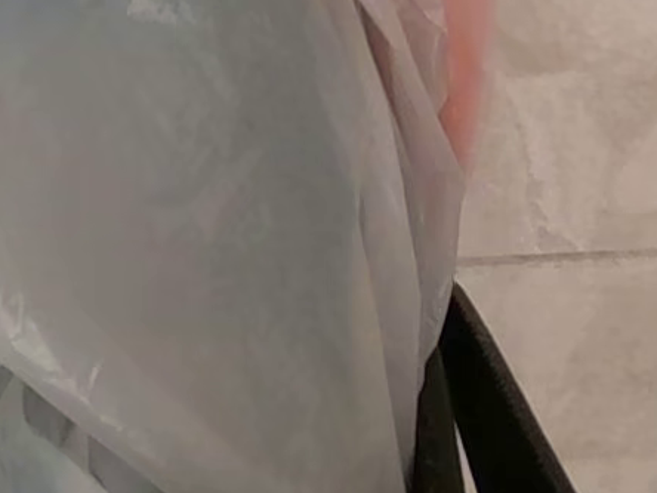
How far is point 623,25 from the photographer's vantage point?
0.37 meters

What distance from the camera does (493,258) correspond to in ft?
1.34

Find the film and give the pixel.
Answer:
(209, 231)

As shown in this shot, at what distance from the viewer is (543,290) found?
1.355 feet

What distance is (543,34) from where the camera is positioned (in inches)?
14.65

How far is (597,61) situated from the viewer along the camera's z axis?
376 mm

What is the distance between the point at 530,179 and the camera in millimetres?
395

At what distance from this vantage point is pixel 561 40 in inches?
14.69

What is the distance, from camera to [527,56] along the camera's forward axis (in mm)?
376

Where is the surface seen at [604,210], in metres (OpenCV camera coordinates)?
(0.113, -0.014, 0.399)
